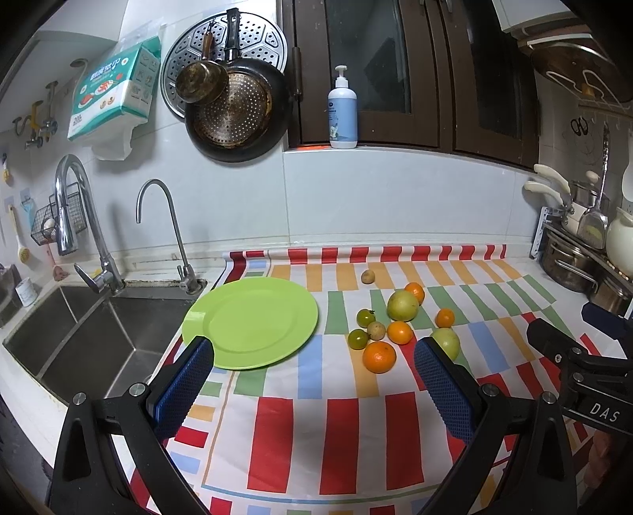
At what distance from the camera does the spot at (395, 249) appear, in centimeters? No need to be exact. 52 cm
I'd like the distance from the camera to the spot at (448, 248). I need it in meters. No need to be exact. 0.52 m
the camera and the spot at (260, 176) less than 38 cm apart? no
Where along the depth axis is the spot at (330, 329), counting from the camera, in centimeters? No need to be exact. 36 cm
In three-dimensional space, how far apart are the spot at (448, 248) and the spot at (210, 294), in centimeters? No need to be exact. 53 cm
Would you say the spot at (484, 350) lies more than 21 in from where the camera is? no
